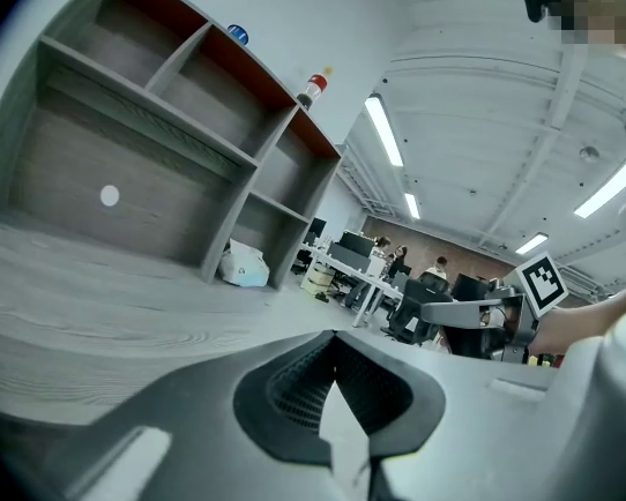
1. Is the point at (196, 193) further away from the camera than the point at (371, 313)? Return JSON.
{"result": false}
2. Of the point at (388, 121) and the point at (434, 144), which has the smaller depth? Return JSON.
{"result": "point at (388, 121)"}
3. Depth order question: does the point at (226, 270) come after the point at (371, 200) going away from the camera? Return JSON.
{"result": false}
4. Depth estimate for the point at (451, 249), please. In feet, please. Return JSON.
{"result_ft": 12.2}
